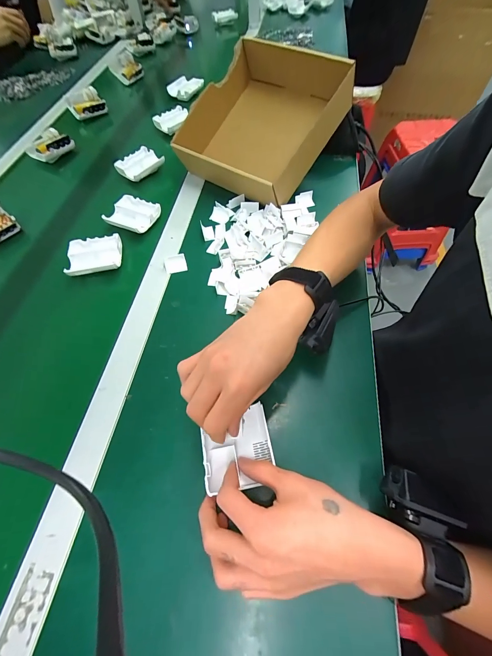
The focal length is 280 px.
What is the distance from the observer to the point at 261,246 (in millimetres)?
446

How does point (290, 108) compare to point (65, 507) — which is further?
point (290, 108)

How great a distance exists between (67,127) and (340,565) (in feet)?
3.225

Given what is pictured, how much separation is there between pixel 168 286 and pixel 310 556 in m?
0.359

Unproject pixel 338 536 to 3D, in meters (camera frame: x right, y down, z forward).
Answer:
(0.068, 0.154, 0.208)

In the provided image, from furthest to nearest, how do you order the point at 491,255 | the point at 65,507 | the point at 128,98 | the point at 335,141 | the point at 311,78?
the point at 128,98 > the point at 335,141 > the point at 311,78 > the point at 65,507 > the point at 491,255

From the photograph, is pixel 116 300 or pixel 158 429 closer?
pixel 158 429

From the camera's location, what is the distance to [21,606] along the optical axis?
0.251 metres

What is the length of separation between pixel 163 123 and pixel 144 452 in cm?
67.9

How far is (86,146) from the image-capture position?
2.450 feet

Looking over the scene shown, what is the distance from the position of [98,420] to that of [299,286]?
277 millimetres

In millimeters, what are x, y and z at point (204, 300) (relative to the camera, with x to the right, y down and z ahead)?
(-62, -41, 418)

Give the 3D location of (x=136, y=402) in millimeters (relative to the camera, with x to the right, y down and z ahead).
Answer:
(-131, 89, 338)

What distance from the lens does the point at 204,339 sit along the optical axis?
38.6 cm

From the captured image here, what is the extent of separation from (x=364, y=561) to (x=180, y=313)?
0.331 meters

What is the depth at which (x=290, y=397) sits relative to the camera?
358 millimetres

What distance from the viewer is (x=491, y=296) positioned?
19.6 cm

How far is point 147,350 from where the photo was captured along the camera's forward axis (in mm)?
377

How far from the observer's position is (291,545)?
8.19 inches

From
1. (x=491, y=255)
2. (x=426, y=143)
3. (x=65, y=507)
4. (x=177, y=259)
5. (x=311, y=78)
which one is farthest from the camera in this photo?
(x=426, y=143)

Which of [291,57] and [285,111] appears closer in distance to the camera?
[291,57]

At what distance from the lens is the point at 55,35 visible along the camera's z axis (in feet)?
2.963

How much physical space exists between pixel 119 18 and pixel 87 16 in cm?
12.1
